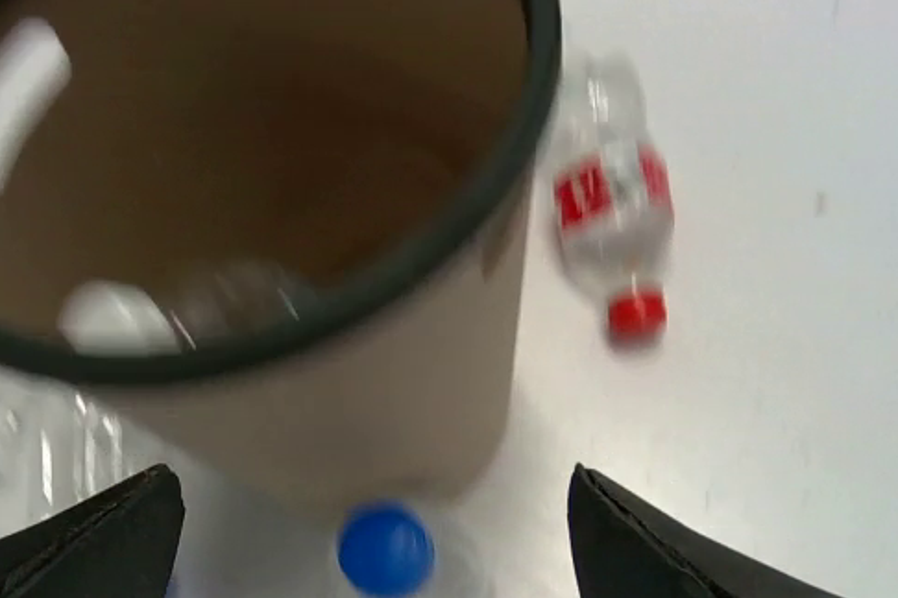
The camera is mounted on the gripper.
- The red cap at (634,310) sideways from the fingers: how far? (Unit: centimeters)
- right: 12.8 cm
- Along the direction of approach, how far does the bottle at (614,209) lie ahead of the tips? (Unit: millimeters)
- about 244 mm
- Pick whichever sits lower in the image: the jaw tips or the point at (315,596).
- the point at (315,596)
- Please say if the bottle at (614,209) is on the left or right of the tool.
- right
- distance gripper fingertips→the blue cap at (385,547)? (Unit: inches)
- about 3.2 in
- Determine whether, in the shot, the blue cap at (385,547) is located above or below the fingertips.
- below
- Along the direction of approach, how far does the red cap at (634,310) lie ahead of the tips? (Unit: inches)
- about 8.0 in
